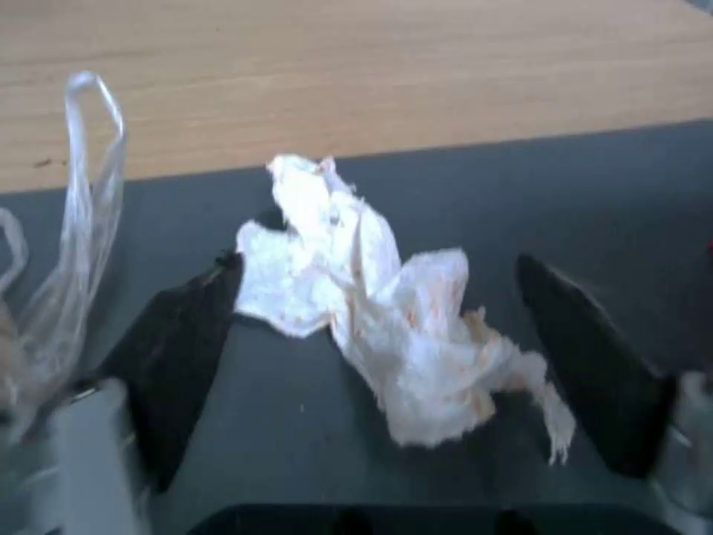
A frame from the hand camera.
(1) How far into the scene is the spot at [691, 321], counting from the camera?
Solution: roughly 0.161 m
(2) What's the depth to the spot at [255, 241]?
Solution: roughly 0.156 m
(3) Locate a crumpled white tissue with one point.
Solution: [387, 305]
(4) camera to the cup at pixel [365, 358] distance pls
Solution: cup not visible
